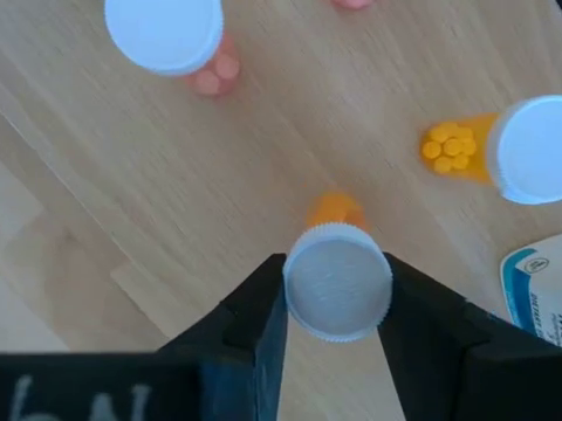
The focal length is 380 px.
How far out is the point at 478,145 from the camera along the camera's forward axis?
0.372 ft

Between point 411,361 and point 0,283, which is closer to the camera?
point 411,361

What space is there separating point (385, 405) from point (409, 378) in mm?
95

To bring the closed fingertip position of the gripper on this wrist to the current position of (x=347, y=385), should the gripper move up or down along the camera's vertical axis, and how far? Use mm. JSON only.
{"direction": "down", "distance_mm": 55}

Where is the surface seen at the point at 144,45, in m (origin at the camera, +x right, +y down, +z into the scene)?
(-0.029, -0.036, 0.082)

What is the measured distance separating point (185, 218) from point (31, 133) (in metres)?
0.07

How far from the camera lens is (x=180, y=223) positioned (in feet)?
0.49

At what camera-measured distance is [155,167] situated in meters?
0.15

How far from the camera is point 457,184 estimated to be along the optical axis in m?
0.14

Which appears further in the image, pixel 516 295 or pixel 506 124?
pixel 516 295

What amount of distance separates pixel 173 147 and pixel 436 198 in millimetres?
102

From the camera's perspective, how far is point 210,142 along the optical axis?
144mm

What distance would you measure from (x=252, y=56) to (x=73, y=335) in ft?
0.57

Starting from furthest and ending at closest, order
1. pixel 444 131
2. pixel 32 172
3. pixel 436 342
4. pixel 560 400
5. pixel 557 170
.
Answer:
pixel 32 172, pixel 444 131, pixel 557 170, pixel 436 342, pixel 560 400

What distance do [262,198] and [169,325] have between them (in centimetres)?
10.2

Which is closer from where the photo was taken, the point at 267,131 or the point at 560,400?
the point at 560,400

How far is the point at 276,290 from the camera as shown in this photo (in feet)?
0.28

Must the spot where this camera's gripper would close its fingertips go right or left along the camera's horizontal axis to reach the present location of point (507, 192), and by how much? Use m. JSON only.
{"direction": "right", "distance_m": 0.045}

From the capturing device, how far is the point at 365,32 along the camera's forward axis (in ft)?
0.45

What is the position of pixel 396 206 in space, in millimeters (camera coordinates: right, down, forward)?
(45, -2, 146)

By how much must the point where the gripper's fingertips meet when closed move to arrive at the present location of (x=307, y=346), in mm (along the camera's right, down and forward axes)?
(-2, 38, 46)

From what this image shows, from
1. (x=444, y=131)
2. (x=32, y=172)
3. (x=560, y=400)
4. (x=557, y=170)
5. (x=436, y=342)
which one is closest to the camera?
(x=560, y=400)

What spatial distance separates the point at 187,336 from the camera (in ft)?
0.21

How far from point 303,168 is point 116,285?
124 mm

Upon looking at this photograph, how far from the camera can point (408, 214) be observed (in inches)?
5.77

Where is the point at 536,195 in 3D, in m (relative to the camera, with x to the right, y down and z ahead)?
(0.064, -0.004, 0.093)

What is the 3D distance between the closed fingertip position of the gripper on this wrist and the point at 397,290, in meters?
0.03
